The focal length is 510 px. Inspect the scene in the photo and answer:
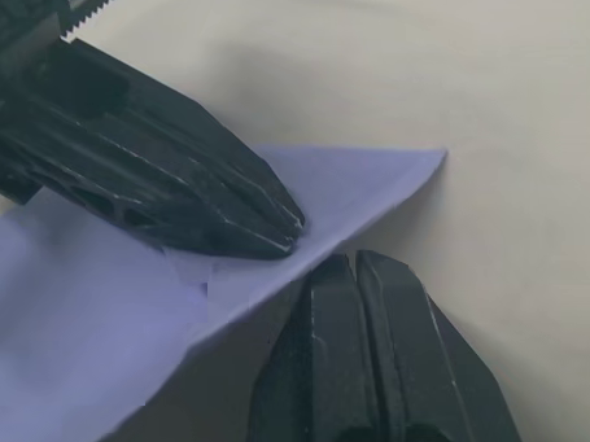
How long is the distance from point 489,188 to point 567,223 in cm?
1.8

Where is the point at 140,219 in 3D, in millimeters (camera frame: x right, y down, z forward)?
(-32, 0, 108)

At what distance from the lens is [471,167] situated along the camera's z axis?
0.116m

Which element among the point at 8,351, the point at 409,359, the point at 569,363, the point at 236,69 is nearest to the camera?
the point at 409,359

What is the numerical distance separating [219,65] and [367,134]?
0.065m

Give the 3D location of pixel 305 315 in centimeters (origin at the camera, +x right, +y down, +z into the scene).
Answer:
(0.1, 1.3, 7.2)

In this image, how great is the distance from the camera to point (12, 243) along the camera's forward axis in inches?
5.69

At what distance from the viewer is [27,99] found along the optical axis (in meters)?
0.107

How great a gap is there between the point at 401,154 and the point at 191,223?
5.3cm

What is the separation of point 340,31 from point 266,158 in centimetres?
5.5

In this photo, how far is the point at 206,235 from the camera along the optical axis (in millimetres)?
108

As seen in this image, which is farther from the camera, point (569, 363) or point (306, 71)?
point (306, 71)

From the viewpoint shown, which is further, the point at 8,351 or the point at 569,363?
the point at 8,351

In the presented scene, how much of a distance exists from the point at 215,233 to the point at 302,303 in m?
0.038

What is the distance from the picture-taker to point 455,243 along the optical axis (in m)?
0.107

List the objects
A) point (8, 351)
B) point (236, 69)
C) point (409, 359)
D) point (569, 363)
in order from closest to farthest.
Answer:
point (409, 359), point (569, 363), point (8, 351), point (236, 69)

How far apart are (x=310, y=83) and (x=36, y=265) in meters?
0.092

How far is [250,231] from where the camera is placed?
0.107 metres

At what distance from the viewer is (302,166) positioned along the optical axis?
5.03 inches

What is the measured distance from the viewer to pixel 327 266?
0.087m

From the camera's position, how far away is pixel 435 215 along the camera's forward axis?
11.1 centimetres

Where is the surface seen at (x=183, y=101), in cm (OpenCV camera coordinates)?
(-2.5, -2.7, 11.4)

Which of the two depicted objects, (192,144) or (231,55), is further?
(231,55)
